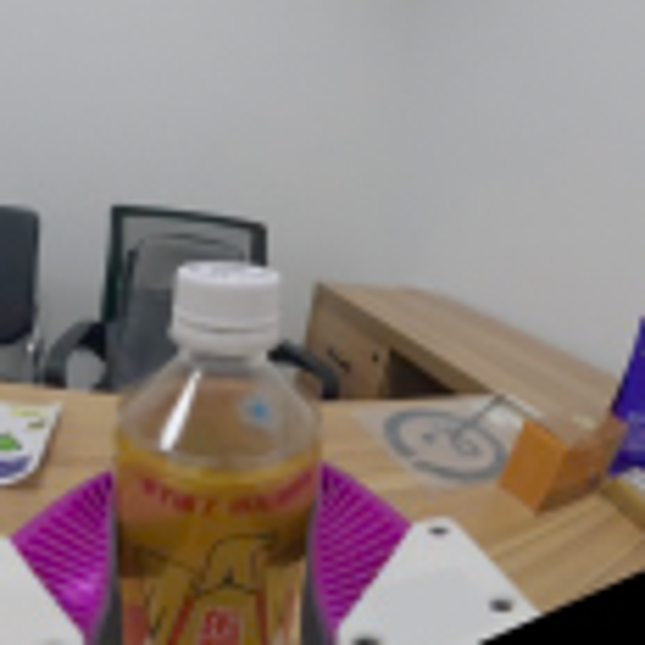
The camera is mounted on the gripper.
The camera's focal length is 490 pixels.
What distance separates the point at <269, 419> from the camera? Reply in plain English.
About 10.6 centimeters.
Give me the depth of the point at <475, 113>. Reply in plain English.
About 140.8 centimeters from the camera.
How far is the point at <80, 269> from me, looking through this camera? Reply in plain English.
Looks like 138.8 centimeters.
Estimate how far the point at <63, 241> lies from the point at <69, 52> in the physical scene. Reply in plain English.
It comes to 60.6 centimeters.
